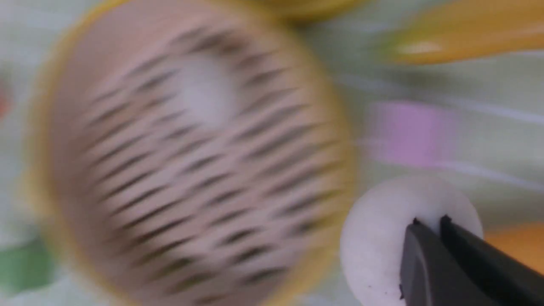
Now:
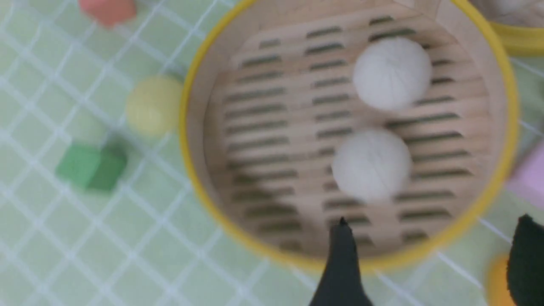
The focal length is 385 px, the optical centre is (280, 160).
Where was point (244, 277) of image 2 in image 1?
out of view
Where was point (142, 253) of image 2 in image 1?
out of view
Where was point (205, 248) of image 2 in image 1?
out of view
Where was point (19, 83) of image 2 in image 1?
out of view
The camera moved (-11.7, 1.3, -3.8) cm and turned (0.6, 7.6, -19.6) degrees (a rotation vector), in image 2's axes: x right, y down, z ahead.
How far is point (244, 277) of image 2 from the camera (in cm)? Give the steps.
Match in image 1: out of view, so can't triangulate
Estimated depth: about 32.7 cm
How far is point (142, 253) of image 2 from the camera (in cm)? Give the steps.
Match in image 1: out of view, so can't triangulate
Estimated depth: about 34.9 cm
